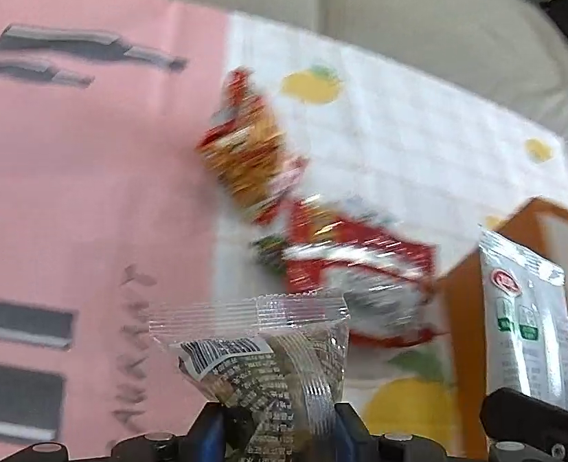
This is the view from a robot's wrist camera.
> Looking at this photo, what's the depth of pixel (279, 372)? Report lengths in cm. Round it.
Depth: 13 cm.
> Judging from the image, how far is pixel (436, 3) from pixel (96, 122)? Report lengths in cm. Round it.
Around 62 cm.
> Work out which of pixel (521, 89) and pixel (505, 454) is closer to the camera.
Going with pixel (505, 454).
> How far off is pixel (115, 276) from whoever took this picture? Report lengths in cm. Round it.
It's about 30 cm away.
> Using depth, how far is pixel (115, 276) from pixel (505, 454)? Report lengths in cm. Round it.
Around 26 cm, point to point.
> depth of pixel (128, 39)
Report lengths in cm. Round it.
44 cm from the camera.
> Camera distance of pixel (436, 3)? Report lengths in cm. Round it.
76 cm.
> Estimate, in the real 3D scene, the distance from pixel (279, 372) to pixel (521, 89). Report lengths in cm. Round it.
My estimate is 74 cm.
